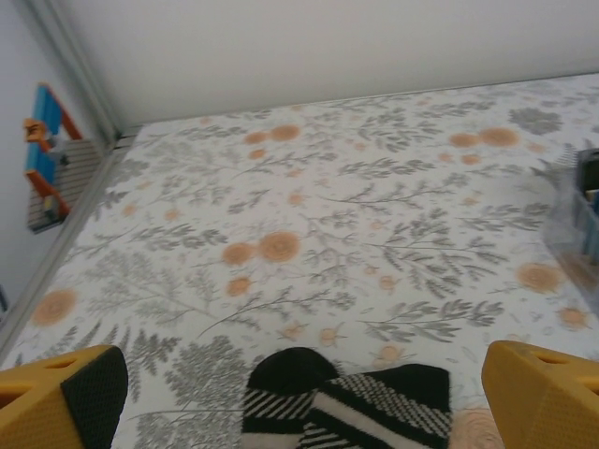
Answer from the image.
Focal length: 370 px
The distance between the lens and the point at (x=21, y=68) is 45 centimetres.
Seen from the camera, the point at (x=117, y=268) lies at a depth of 37 centimetres.
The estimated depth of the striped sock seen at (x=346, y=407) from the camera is 23 centimetres.
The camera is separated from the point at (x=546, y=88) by 49 centimetres.
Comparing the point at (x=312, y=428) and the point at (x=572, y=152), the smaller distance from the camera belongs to the point at (x=312, y=428).
